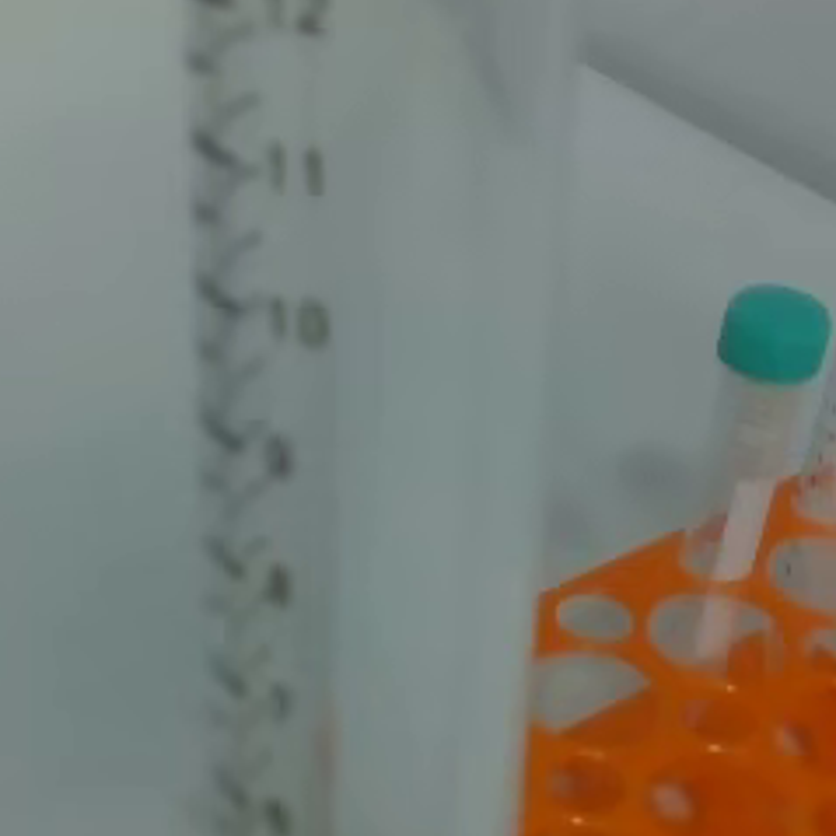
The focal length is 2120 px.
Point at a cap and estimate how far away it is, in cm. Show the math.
Location: (774, 323)
Edge pixels: (724, 321), (822, 346)
Span in the image = √((822 - 724)² + (346 - 321)²) = 101 px
True span ≈ 2.0 cm
Depth = focal length × true span / span in the image = 2120 × 2.0 / 101 = 42.0 cm
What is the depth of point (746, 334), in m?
0.435
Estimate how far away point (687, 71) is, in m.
0.800
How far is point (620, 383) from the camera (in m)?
0.609
